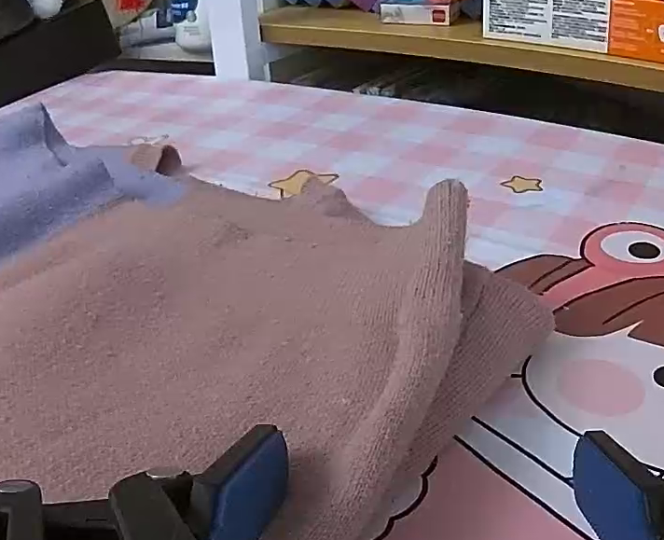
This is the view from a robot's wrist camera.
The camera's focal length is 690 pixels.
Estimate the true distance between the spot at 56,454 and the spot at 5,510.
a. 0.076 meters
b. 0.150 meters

a

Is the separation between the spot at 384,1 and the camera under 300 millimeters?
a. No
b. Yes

a

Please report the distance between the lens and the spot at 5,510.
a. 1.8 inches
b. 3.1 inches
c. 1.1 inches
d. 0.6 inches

b

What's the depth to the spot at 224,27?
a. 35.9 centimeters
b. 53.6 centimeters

b

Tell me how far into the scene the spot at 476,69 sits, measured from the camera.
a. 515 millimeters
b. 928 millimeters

a

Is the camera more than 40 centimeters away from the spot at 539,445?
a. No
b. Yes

a

